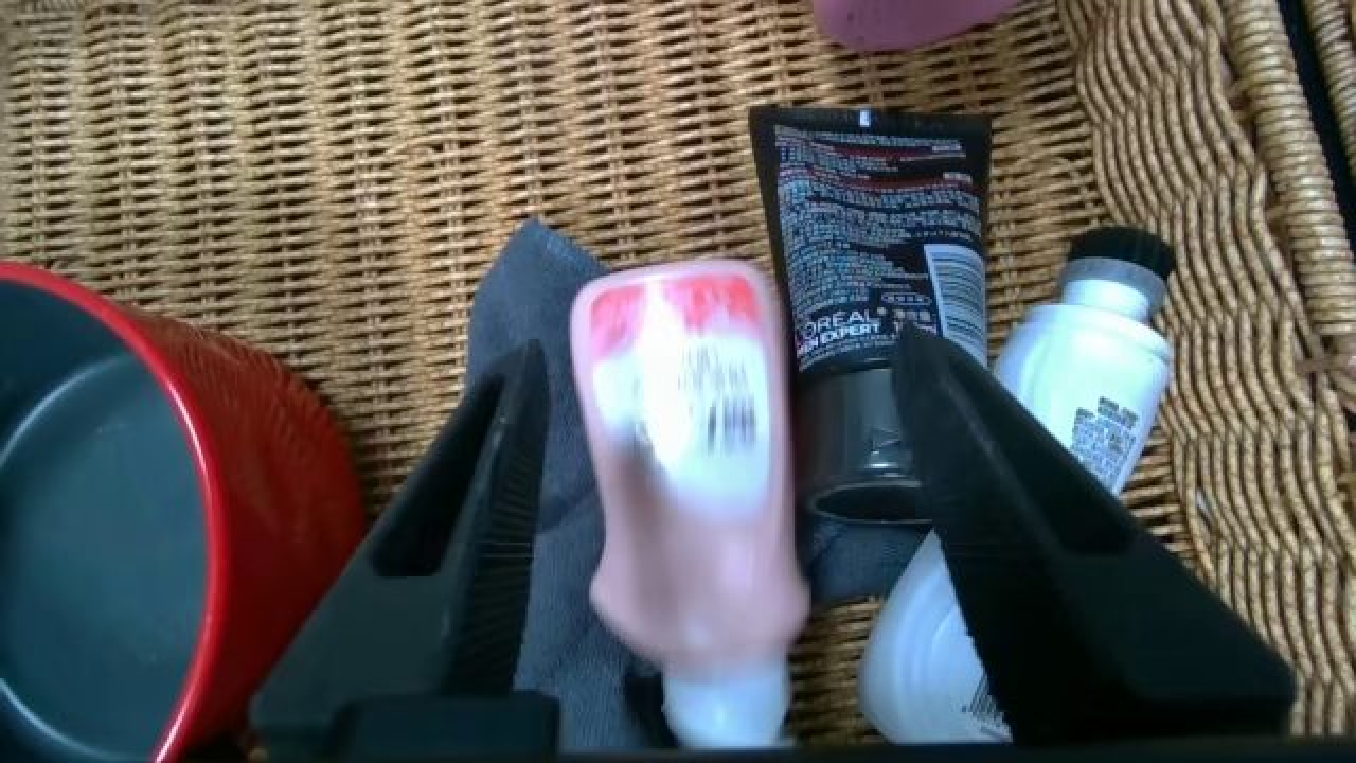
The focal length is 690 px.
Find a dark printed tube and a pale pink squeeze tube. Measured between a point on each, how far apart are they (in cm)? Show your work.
Dark printed tube: pixel (873, 176), depth ≈ 18.0 cm
Pale pink squeeze tube: pixel (700, 594), depth ≈ 14.8 cm
Difference across the image ≈ 11.1 cm
Depth difference = 18.0 − 14.8 = 3.2 cm
Distance = √(difference across the image² + depth difference²) = √(11.1² + 3.2²) = 11.6 cm
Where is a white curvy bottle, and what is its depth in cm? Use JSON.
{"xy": [1085, 361], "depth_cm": 17.2}
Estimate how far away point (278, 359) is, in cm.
22.1
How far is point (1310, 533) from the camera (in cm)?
15.7
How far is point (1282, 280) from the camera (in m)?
0.157
